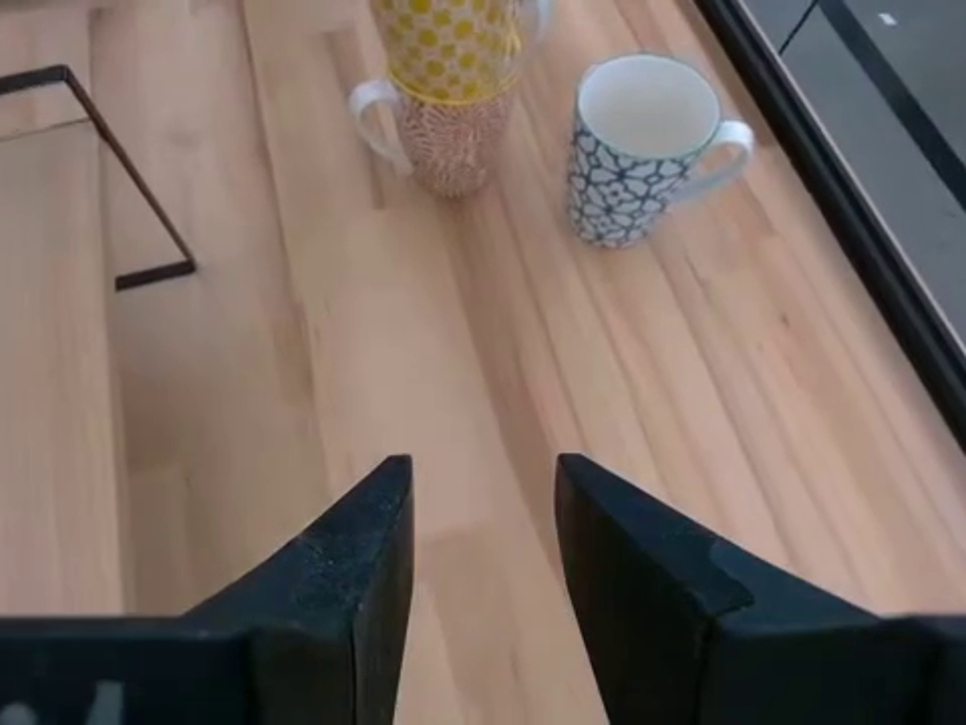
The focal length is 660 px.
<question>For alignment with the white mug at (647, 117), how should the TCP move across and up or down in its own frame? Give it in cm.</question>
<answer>It's 12.4cm right and 6.0cm up in the gripper's frame.</answer>
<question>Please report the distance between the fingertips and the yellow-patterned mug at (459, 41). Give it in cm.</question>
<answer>The gap is 32.2cm.</answer>
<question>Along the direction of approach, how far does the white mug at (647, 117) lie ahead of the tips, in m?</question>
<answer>0.345m.</answer>
